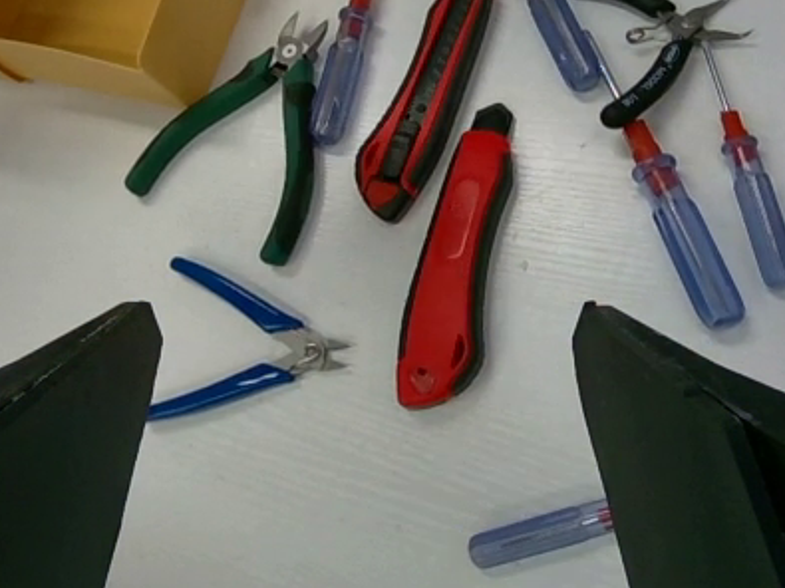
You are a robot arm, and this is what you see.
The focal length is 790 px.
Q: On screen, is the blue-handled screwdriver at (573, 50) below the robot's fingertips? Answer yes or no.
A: no
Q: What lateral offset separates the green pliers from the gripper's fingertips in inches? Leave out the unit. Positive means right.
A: -1.7
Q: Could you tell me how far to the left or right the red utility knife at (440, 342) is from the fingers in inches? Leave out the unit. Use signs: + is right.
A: 1.4
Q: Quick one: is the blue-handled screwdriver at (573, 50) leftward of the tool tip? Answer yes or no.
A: no
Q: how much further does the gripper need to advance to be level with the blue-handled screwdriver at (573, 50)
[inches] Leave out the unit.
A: 9.3
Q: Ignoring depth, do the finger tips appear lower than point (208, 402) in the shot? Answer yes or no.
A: no
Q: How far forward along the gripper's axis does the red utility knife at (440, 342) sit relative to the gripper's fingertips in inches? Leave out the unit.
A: 4.3
